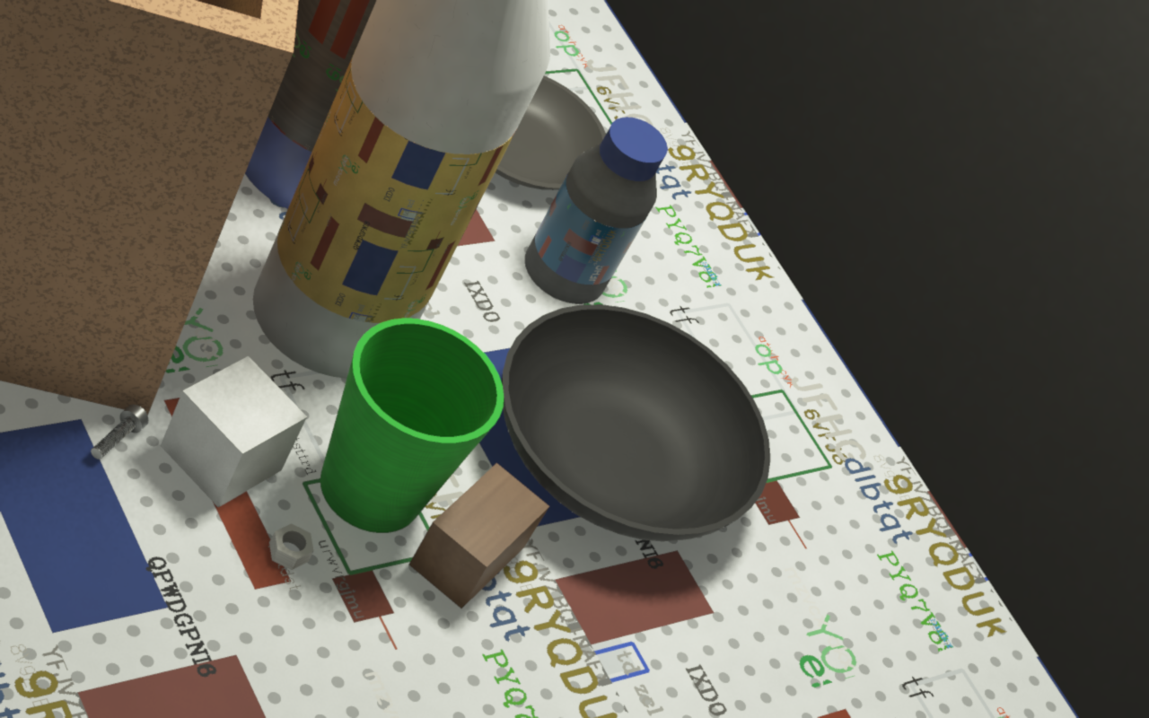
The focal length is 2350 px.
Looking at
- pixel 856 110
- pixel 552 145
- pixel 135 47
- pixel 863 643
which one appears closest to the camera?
pixel 135 47

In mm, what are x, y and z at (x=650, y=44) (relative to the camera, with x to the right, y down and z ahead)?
(56, -230, 1724)

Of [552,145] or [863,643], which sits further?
[552,145]

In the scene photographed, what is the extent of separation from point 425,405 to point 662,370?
0.151 m

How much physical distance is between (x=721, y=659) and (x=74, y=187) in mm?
358

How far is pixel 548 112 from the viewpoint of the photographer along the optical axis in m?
1.250

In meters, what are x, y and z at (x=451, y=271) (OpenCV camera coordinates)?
(-0.060, -0.043, 1.154)

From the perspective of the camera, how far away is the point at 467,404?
3.351ft

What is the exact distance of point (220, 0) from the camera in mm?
1025

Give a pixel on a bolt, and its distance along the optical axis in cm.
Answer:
[127,424], 100.7 cm

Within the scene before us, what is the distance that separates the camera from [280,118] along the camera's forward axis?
1.109m

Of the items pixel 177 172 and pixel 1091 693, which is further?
pixel 1091 693

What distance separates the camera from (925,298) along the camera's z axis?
5.005 ft

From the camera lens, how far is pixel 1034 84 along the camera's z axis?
1.422 metres

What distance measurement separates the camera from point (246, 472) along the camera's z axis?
1.001 meters

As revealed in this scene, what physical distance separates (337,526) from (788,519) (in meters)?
0.232

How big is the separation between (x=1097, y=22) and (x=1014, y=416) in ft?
0.836

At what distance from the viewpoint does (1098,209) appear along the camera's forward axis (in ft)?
4.575

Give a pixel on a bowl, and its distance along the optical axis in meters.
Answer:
[634,423], 1.129 meters
